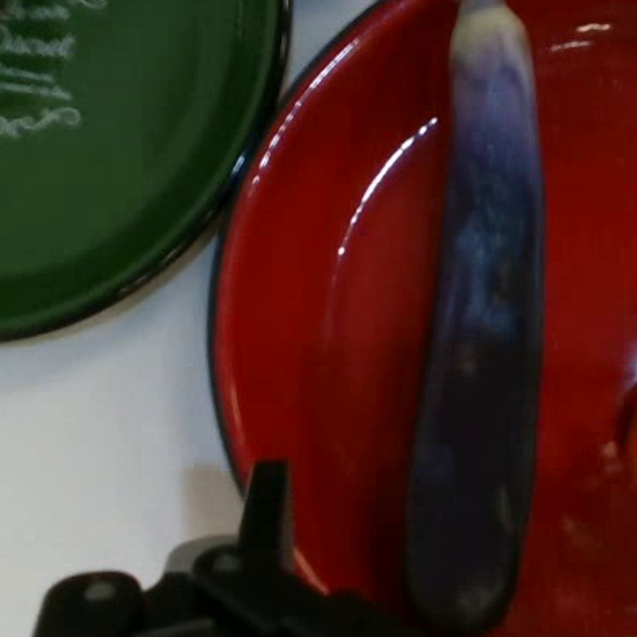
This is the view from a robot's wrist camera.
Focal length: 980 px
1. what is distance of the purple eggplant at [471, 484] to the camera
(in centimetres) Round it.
27 cm.
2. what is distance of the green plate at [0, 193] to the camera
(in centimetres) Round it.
36 cm.
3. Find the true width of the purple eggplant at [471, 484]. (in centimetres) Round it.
3 cm.
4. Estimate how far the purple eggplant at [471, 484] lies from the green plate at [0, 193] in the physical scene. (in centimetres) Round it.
20 cm.
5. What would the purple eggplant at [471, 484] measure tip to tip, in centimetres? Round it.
18 cm.
